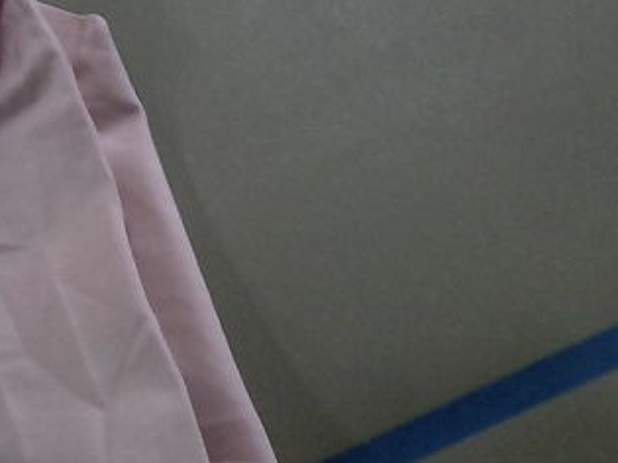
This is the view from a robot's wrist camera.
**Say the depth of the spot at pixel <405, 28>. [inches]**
About 10.6 in.

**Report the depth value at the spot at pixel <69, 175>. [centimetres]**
About 26.2 cm.

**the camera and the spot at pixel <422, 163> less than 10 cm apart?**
No.

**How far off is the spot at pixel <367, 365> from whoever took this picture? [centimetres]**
About 24.9 cm.

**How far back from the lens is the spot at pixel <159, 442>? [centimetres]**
About 24.3 cm.

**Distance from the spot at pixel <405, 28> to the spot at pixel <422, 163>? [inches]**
About 1.7 in.

